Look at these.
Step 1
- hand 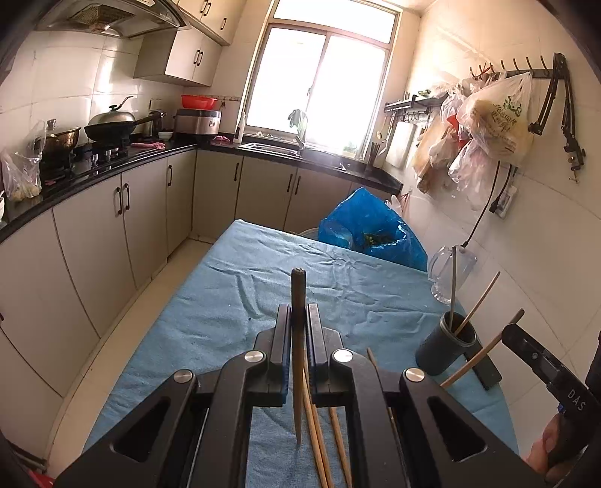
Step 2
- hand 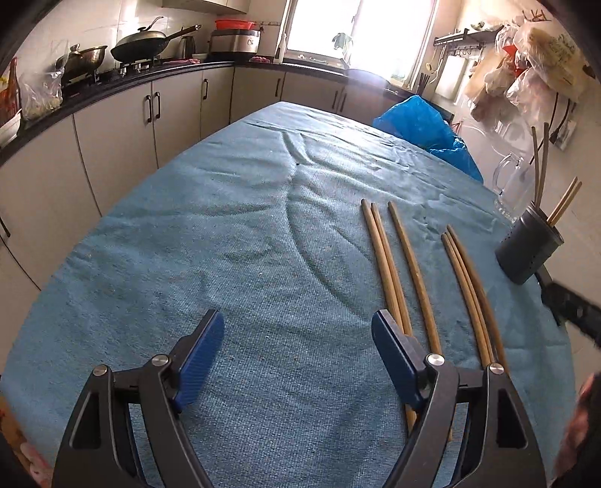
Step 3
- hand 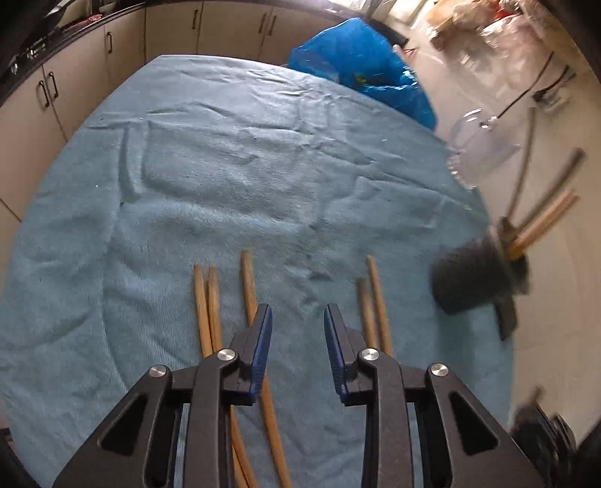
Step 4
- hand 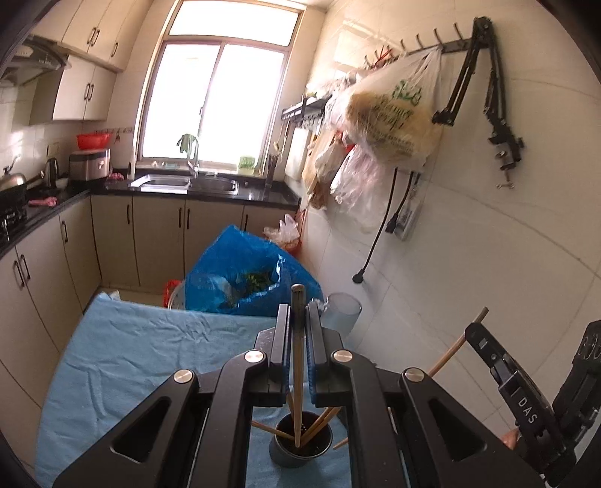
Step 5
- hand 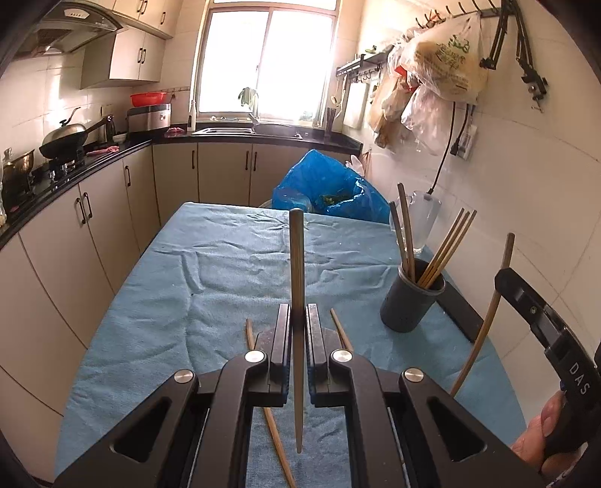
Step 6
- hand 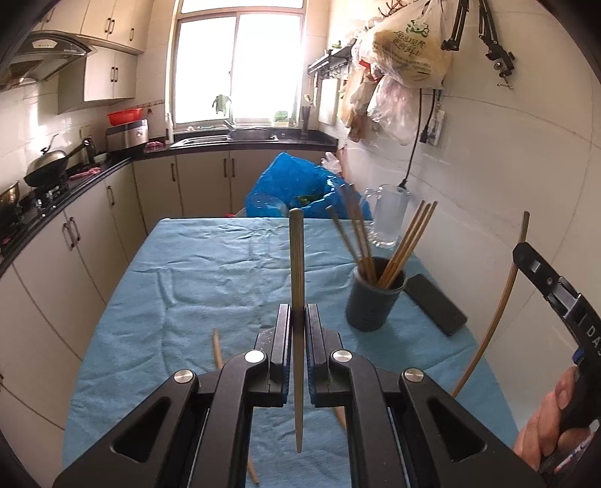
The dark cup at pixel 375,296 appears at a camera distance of 0.31 meters.
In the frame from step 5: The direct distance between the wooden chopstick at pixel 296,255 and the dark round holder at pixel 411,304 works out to 0.27 meters.
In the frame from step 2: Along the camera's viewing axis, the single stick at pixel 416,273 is 0.18 meters out.
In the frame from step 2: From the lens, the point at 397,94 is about 1.09 meters away.
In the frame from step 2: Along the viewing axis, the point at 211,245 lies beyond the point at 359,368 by 0.04 meters.
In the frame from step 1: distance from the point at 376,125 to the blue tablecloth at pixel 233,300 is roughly 1.93 meters
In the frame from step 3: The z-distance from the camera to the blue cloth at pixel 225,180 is 0.19 meters.
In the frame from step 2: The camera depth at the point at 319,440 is 0.09 meters.
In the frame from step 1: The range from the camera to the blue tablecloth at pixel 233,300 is 0.39 meters.
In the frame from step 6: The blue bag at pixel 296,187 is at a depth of 0.88 meters.
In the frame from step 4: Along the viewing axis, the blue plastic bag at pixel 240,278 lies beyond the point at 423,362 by 0.38 meters.
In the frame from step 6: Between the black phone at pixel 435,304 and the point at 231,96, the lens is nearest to the black phone at pixel 435,304.
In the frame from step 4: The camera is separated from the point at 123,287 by 1.37 meters.
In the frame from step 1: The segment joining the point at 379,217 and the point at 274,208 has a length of 0.87 meters.
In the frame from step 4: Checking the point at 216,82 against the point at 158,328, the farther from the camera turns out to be the point at 216,82.
